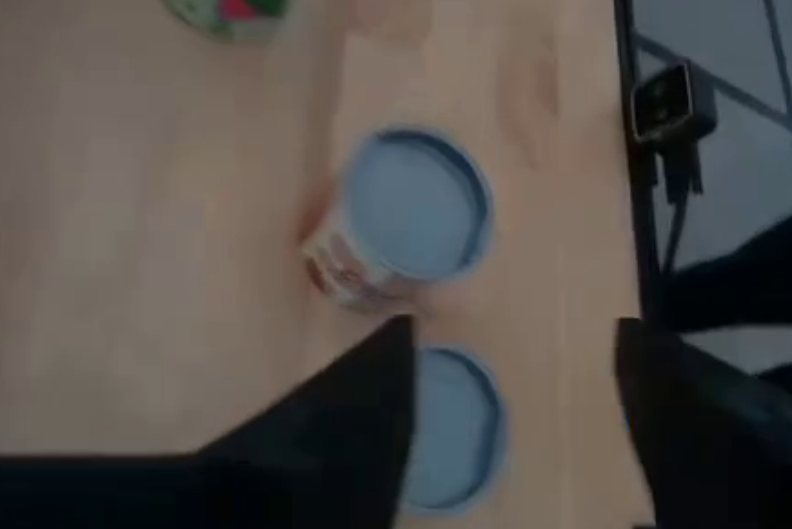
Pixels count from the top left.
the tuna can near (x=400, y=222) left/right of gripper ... Left.
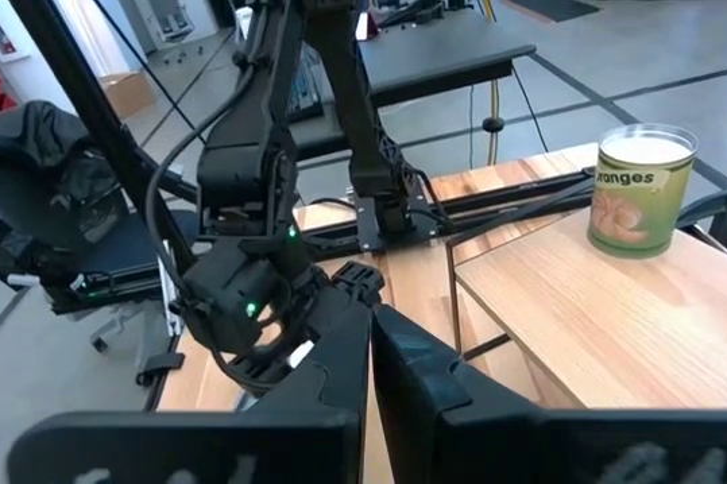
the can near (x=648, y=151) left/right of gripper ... Right.
